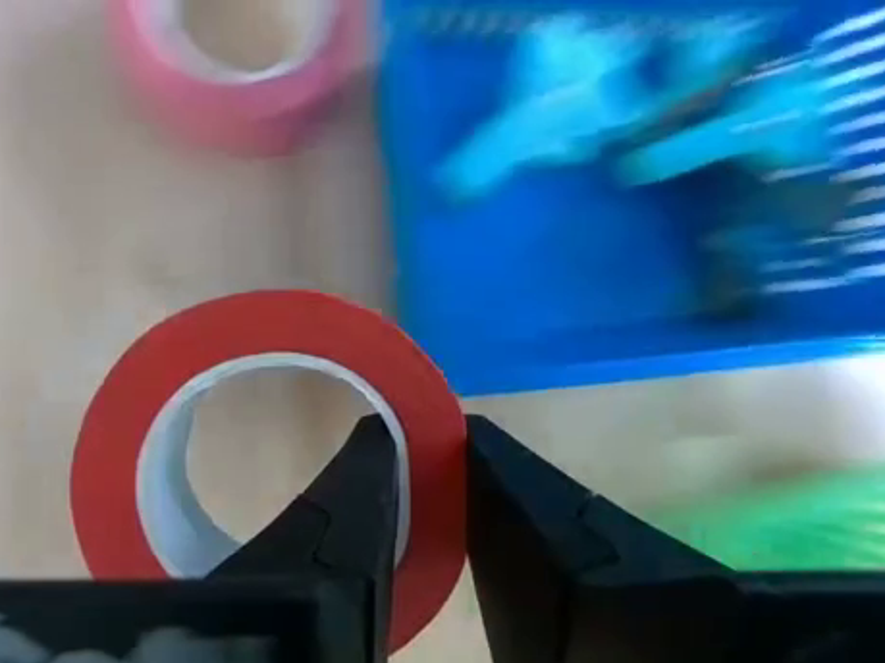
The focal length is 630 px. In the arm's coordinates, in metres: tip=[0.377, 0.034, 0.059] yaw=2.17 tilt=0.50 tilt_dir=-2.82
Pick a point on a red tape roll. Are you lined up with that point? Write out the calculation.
Red tape roll: at (241, 326)
Spot straight below the gripper: (440, 451)
Gap right in the picture ~ -0.033 m
Gap up in the picture ~ 0.019 m
Picture right, in the arm's axes = (cos(yaw), sin(yaw)) = (cos(2.17), sin(2.17)) = (-0.564, 0.826)
Picture up, in the arm's axes = (-sin(yaw), cos(yaw)) = (-0.826, -0.564)
Move = gap right * picture right + gap up * picture up = -0.033 * (-0.564, 0.826) + 0.019 * (-0.826, -0.564) = (0.003, -0.038) m
New position = tip + move = (0.377, 0.034) + (0.003, -0.038) = (0.380, -0.004) m
Length of the move = sqrt(0.003**2 + (-0.038)**2) = 0.038 m
Lined up (within 0.02 m)? 0.038 >= 0.02, so no
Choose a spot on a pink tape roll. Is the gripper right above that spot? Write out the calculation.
Pink tape roll: at (241, 112)
Spot straight below the gripper: (440, 451)
Gap right in the picture ~ -0.039 m
Gap up in the picture ~ 0.081 m
Picture right, in the arm's axes = (cos(yaw), sin(yaw)) = (cos(2.17), sin(2.17)) = (-0.564, 0.826)
Picture up, in the arm's axes = (-sin(yaw), cos(yaw)) = (-0.826, -0.564)
Move = gap right * picture right + gap up * picture up = -0.039 * (-0.564, 0.826) + 0.081 * (-0.826, -0.564) = (-0.045, -0.078) m
New position = tip + move = (0.377, 0.034) + (-0.045, -0.078) = (0.332, -0.044) m
Length of the move = sqrt((-0.045)**2 + (-0.078)**2) = 0.090 m
Lined up (within 0.02 m)? 0.090 >= 0.02, so no
